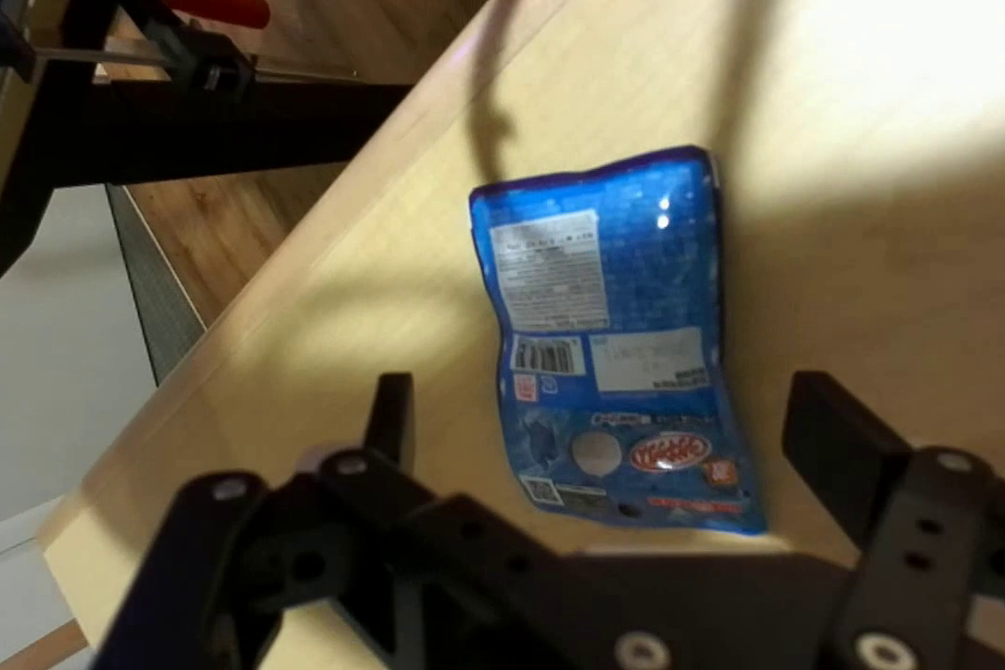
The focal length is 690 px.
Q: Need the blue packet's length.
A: 11.7 cm
